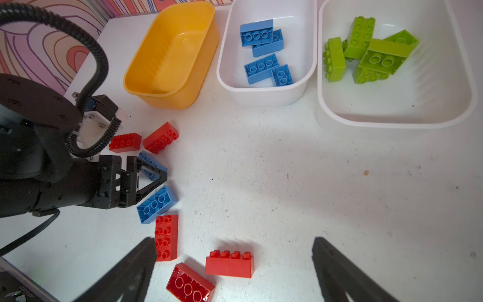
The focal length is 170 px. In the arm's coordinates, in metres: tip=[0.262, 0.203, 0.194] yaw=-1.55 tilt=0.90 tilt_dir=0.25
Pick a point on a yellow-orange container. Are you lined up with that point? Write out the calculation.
Yellow-orange container: pixel (166, 71)
Spot straight below the gripper: (262, 234)
Offset right in the picture ≈ -0.215 m
Offset up in the picture ≈ 0.351 m
Picture right, in the arm's axes = (cos(yaw), sin(yaw)) = (cos(-1.55), sin(-1.55)) = (0.021, -1.000)
Picture up, in the arm's axes = (-sin(yaw), cos(yaw)) = (1.000, 0.021)
Move = offset right × picture right + offset up × picture up = -0.215 × (0.021, -1.000) + 0.351 × (1.000, 0.021) = (0.346, 0.222) m
Goal = tip + move = (0.262, 0.203) + (0.346, 0.222) = (0.608, 0.425) m
Length of the move = √(0.346² + 0.222²) = 0.411 m
Lined up (within 0.02 m)? 0.411 ≥ 0.02, so no
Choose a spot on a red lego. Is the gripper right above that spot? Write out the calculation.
Red lego: pixel (222, 265)
Spot straight below the gripper: (262, 234)
Offset right in the picture ≈ -0.054 m
Offset up in the picture ≈ -0.036 m
Picture right, in the arm's axes = (cos(yaw), sin(yaw)) = (cos(-1.55), sin(-1.55)) = (0.021, -1.000)
Picture up, in the arm's axes = (-sin(yaw), cos(yaw)) = (1.000, 0.021)
Move = offset right × picture right + offset up × picture up = -0.054 × (0.021, -1.000) + (-0.036) × (1.000, 0.021) = (-0.037, 0.053) m
Goal = tip + move = (0.262, 0.203) + (-0.037, 0.053) = (0.225, 0.256) m
Length of the move = √((-0.037)² + 0.053²) = 0.065 m
Lined up (within 0.02 m)? 0.065 ≥ 0.02, so no
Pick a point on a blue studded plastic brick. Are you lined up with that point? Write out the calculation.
Blue studded plastic brick: pixel (257, 69)
Spot straight below the gripper: (262, 234)
Offset right in the picture ≈ 0.012 m, ignoring height (the point only appears left of the landing spot because of the viewpoint)
Offset up in the picture ≈ 0.282 m
Picture right, in the arm's axes = (cos(yaw), sin(yaw)) = (cos(-1.55), sin(-1.55)) = (0.021, -1.000)
Picture up, in the arm's axes = (-sin(yaw), cos(yaw)) = (1.000, 0.021)
Move = offset right × picture right + offset up × picture up = 0.012 × (0.021, -1.000) + 0.282 × (1.000, 0.021) = (0.282, -0.006) m
Goal = tip + move = (0.262, 0.203) + (0.282, -0.006) = (0.544, 0.197) m
Length of the move = √(0.282² + (-0.006)²) = 0.282 m
Lined up (within 0.02 m)? 0.282 ≥ 0.02, so no
